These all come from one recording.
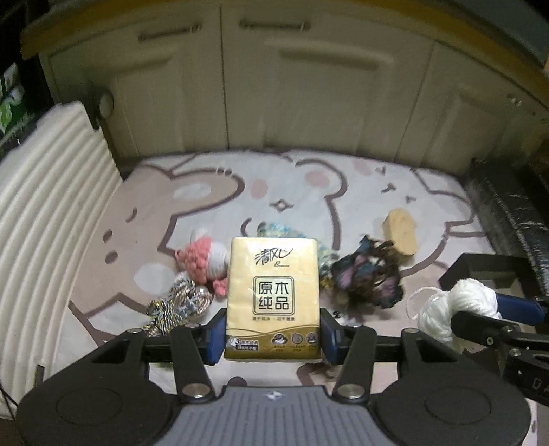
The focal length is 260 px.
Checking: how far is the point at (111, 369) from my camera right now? 2 in
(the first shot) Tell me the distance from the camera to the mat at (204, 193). 17 in
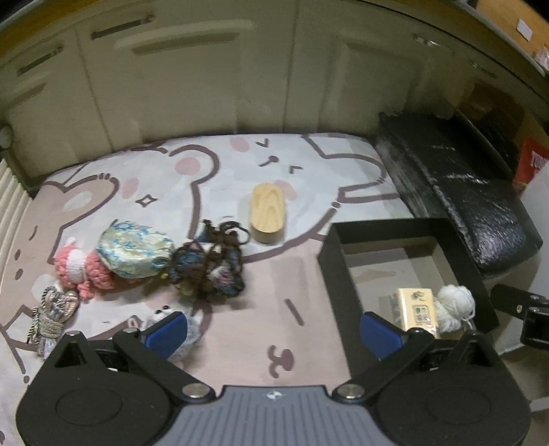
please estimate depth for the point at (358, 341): 9 in
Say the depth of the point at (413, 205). 16 in
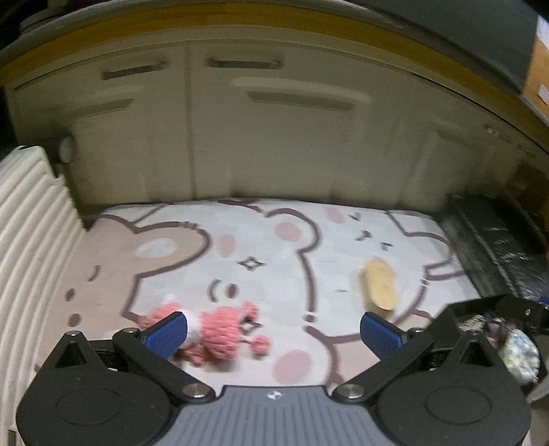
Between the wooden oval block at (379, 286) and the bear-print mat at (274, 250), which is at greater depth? The bear-print mat
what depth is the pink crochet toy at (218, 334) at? 10 in
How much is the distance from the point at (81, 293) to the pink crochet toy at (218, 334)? 9 in
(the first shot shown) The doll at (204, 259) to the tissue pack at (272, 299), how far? 7 in
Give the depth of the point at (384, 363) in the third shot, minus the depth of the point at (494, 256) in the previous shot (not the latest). -8 in
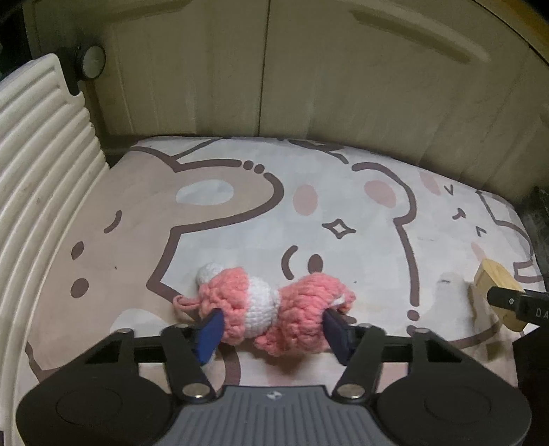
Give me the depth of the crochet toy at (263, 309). 6 in
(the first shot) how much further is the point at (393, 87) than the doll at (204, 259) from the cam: 4 in
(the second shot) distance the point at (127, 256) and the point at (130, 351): 8 in
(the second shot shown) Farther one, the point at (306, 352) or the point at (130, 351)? The point at (306, 352)
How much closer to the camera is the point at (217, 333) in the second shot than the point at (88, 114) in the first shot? 3 in
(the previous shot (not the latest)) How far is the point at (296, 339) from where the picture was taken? 12 in
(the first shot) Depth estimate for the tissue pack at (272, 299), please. 5 in
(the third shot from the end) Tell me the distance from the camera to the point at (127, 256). 10 in
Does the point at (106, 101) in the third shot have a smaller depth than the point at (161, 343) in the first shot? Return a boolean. False
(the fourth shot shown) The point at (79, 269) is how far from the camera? 9 in
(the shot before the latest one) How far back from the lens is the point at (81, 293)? 12 in
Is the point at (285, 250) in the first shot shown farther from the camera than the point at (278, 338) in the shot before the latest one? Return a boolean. False
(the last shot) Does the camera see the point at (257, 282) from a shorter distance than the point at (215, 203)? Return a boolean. True
